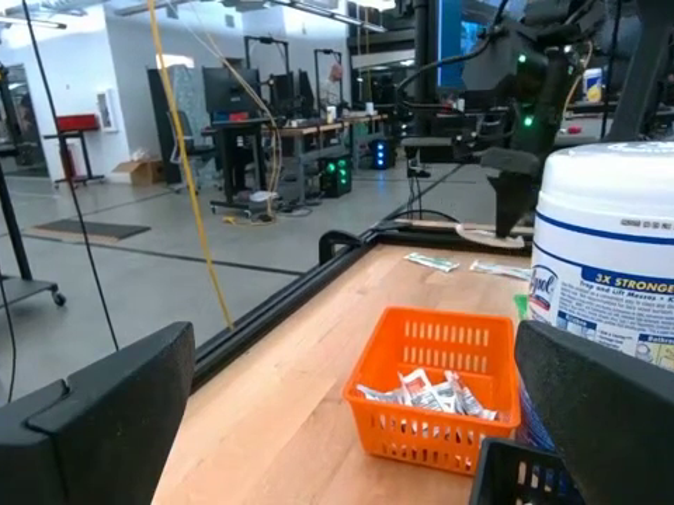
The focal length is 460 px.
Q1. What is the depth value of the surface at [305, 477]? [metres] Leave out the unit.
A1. 0.31

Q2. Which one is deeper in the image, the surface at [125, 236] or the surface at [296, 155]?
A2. surface at [296, 155]

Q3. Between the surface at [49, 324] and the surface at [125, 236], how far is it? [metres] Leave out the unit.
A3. 1.34

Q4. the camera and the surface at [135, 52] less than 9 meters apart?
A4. yes

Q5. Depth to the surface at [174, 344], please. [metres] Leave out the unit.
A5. 0.09

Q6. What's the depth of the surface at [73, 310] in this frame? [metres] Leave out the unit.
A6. 2.16

